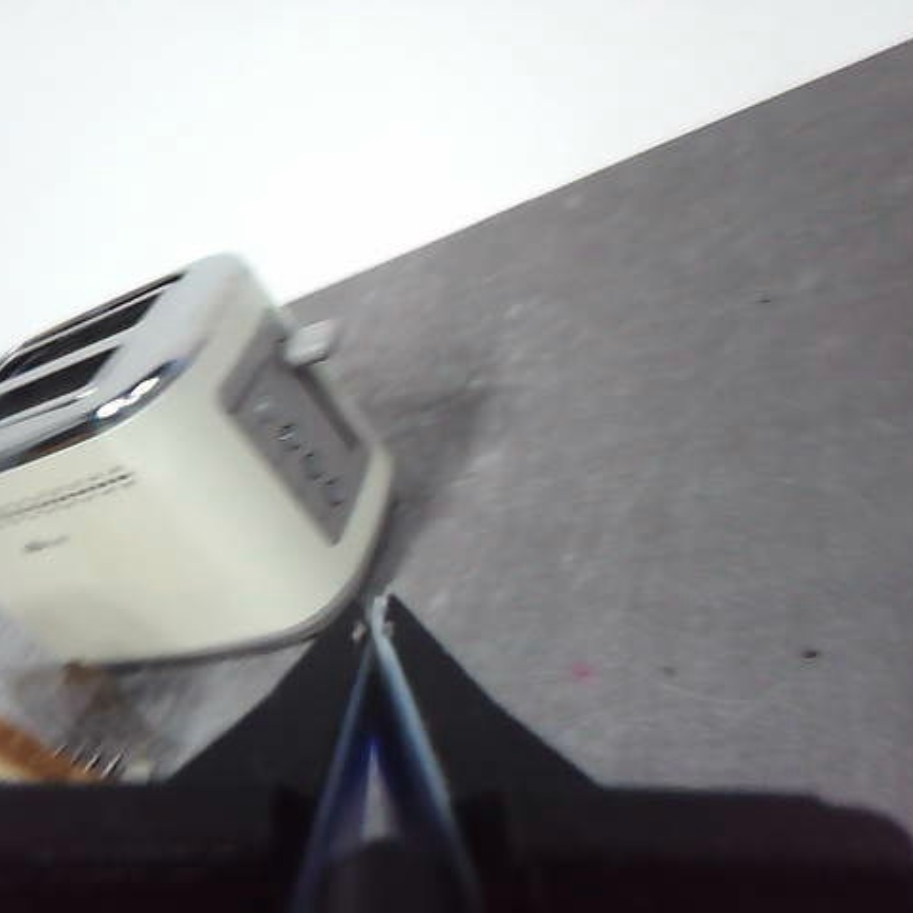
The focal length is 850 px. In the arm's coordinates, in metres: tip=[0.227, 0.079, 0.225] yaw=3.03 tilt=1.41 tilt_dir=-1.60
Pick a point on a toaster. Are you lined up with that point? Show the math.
Toaster: pixel (158, 484)
Spot straight below the gripper: below the picture
Offset right in the picture: about -0.149 m
Offset up in the picture: about 0.243 m
Picture right, in the arm's axes = (cos(yaw), sin(yaw)) = (cos(3.03), sin(3.03)) = (-0.994, 0.111)
Picture up, in the arm's axes = (-sin(yaw), cos(yaw)) = (-0.111, -0.994)
Move = offset right * picture right + offset up * picture up = -0.149 * (-0.994, 0.111) + 0.243 * (-0.111, -0.994) = (0.121, -0.258) m
Target = tip + move = (0.227, 0.079) + (0.121, -0.258) = (0.348, -0.179) m
Length of the move = sqrt(0.121^2 + (-0.258)^2) = 0.285 m
Lined up (within 0.02 m)? 0.285 >= 0.02, so no
